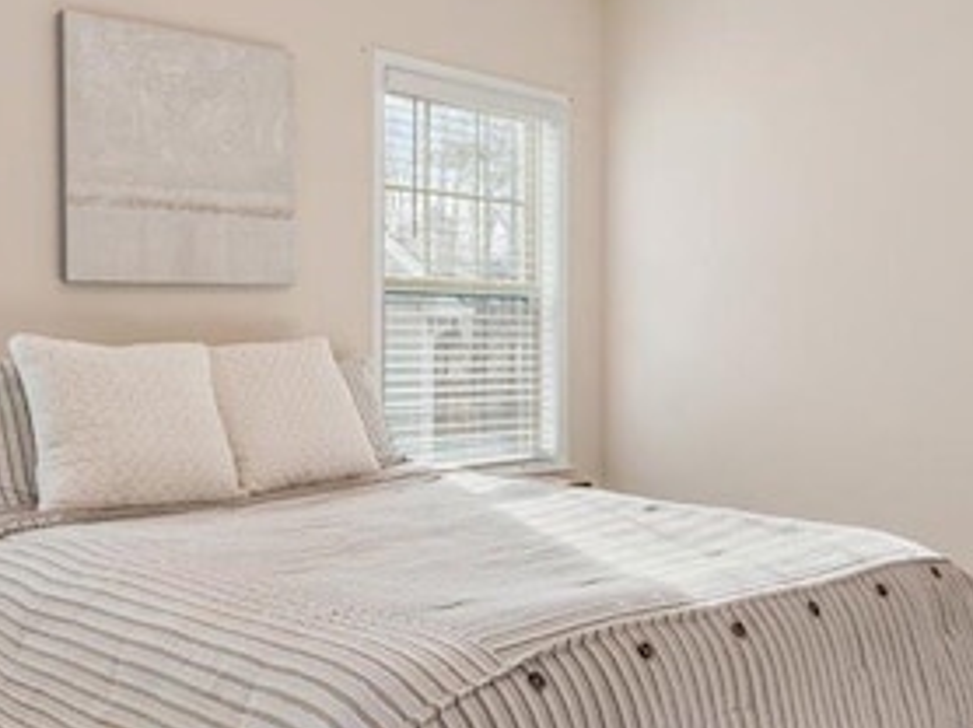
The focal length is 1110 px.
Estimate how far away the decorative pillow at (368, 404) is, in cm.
345.3
